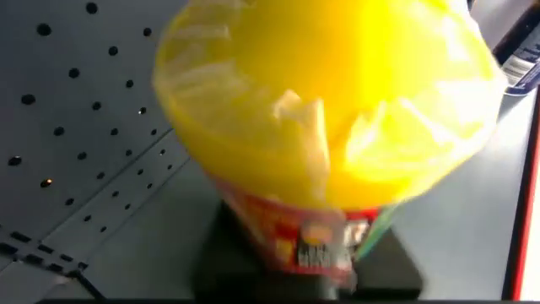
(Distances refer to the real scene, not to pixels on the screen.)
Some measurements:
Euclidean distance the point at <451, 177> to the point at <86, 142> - 12.7 inches
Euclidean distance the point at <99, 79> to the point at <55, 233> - 4.7 inches
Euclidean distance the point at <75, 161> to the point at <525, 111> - 18.3 inches
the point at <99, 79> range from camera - 6.9 inches
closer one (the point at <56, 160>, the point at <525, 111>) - The point at <56, 160>
